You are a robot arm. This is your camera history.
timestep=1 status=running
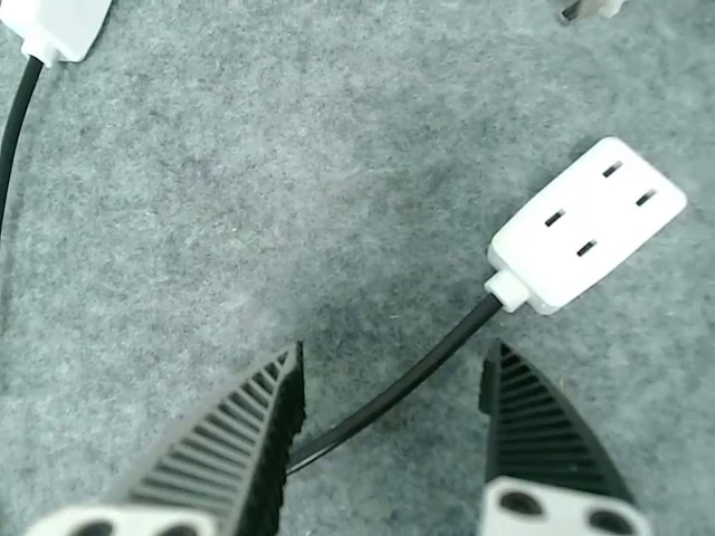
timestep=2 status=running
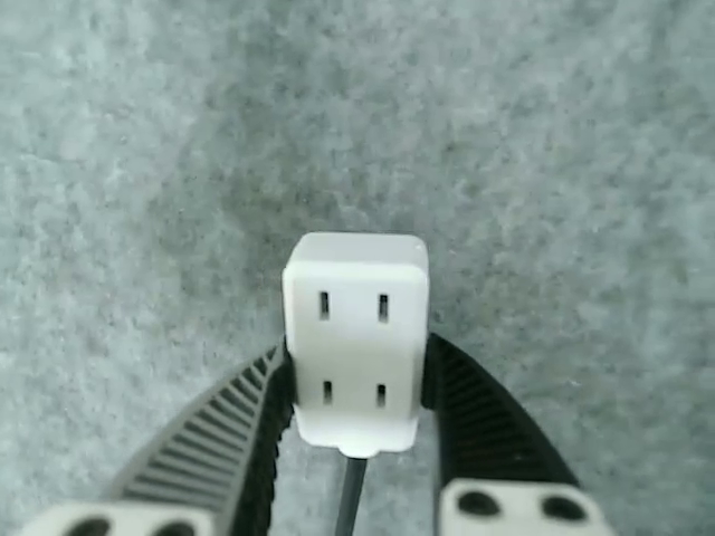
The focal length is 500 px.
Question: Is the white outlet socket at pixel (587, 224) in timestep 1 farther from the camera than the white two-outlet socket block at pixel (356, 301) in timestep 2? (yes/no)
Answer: Yes.

